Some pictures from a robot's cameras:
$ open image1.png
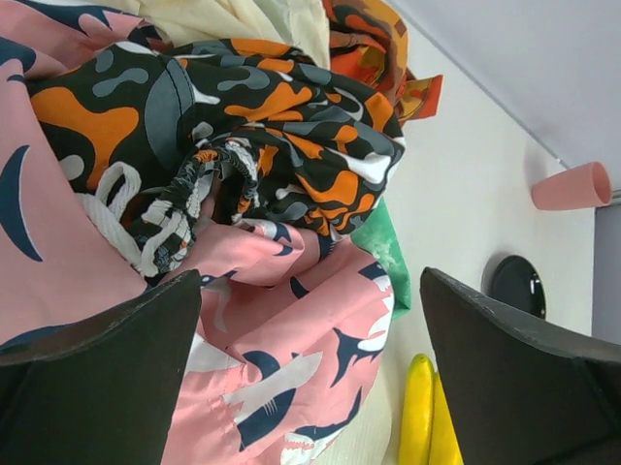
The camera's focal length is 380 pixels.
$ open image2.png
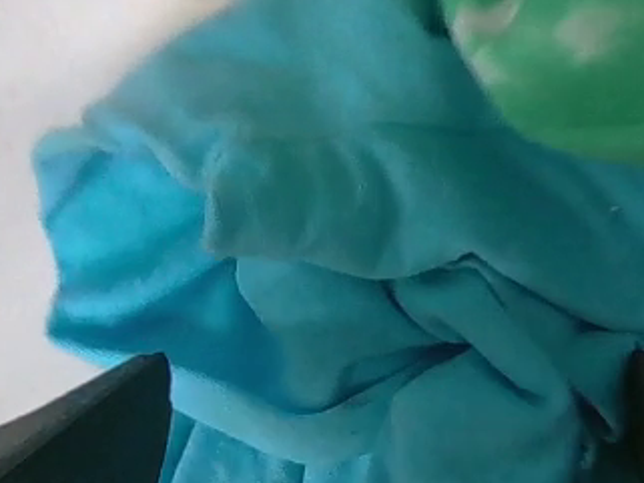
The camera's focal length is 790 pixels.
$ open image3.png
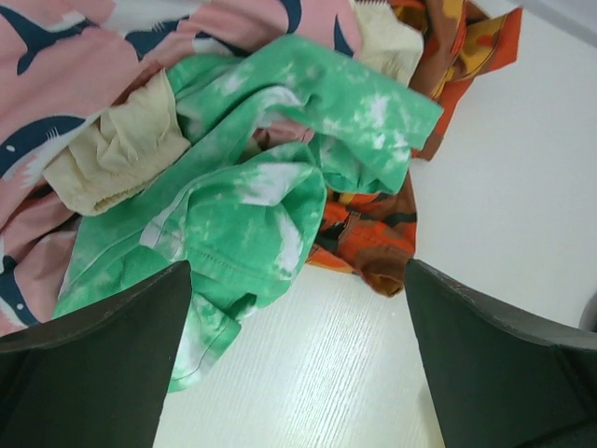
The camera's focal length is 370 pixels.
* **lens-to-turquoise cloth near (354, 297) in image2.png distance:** 13.8 cm
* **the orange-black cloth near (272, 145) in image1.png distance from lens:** 23.1 cm
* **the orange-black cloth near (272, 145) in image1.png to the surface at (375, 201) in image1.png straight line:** 9.8 cm
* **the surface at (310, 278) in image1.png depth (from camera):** 28.0 cm
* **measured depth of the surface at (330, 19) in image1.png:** 39.5 cm
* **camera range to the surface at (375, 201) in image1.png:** 29.1 cm
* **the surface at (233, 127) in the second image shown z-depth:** 13.9 cm
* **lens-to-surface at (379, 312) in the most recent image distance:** 40.0 cm
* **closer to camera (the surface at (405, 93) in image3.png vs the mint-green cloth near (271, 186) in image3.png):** the mint-green cloth near (271, 186) in image3.png
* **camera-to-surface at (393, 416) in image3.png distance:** 40.0 cm
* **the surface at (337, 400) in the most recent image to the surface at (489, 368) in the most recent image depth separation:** 30.5 cm
